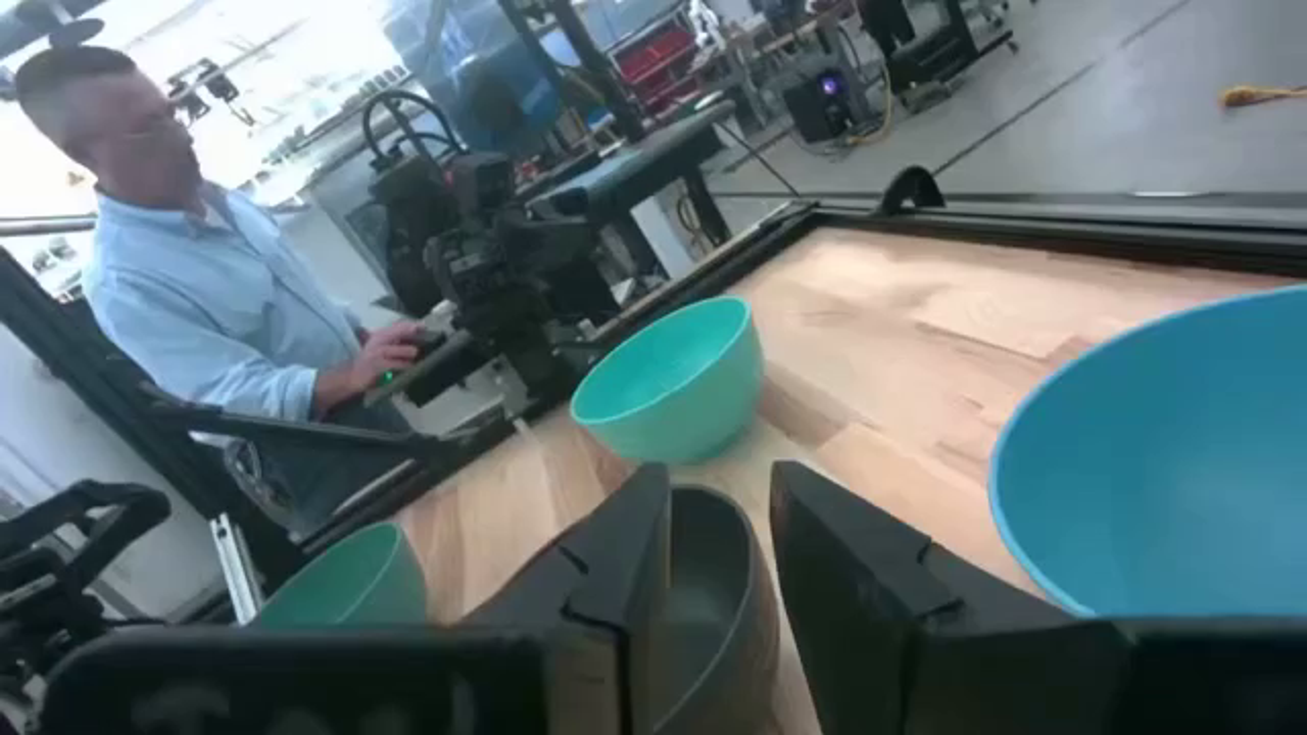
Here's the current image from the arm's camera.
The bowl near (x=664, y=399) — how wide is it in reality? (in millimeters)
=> 126 millimeters
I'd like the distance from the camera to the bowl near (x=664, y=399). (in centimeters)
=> 41.2 centimeters
